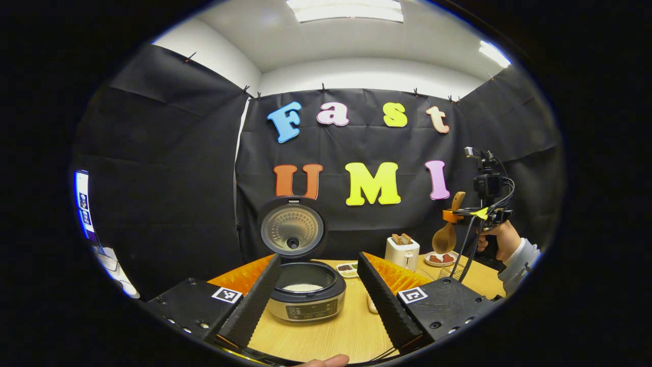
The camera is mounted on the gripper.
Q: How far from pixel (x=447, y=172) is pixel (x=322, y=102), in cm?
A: 102.5 cm
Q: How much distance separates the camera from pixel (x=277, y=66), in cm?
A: 143.5 cm
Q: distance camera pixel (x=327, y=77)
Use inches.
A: 49.3 in
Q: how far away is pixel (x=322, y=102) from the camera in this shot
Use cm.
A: 104.8 cm
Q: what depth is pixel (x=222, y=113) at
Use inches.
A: 32.5 in
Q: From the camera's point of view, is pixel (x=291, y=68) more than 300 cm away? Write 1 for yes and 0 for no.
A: 0
